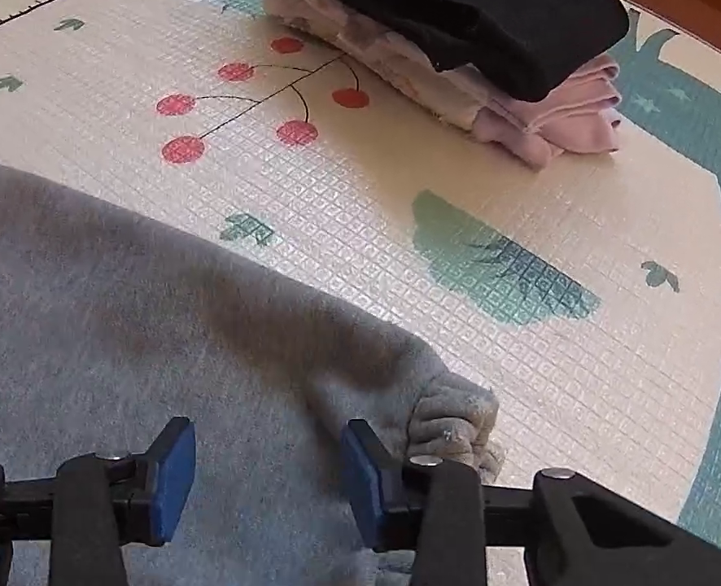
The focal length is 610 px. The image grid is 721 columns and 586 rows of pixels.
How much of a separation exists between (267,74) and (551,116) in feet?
0.598

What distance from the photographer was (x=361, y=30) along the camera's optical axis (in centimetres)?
36.3

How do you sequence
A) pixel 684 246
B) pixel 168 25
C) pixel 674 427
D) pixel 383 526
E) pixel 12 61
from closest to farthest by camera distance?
pixel 383 526 → pixel 674 427 → pixel 684 246 → pixel 12 61 → pixel 168 25

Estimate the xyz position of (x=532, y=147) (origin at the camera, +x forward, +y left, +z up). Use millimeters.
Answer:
(336, -101, 83)

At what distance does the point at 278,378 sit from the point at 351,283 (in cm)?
9.4

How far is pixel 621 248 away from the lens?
0.317m

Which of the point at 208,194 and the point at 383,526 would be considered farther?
the point at 208,194

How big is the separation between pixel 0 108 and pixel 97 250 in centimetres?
21.0

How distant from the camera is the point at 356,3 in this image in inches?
13.12

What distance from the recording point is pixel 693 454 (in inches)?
9.43

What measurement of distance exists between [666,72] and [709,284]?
0.268 m

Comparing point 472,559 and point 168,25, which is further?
point 168,25

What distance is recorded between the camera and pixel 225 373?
0.192m

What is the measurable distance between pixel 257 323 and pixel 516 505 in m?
0.119

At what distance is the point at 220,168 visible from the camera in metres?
0.313

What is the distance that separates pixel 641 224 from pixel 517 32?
13.5cm

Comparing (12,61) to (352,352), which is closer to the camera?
(352,352)

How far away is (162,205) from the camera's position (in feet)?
0.950

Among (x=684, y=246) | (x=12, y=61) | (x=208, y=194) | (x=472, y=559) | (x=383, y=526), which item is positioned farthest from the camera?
(x=12, y=61)

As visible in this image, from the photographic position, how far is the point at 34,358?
0.187 m

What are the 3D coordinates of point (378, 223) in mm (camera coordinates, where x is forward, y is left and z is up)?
(300, -9, 34)

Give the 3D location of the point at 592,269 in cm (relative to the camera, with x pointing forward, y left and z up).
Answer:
(30.2, -12.2, 1.2)

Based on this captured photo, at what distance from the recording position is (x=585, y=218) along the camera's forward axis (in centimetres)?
32.7
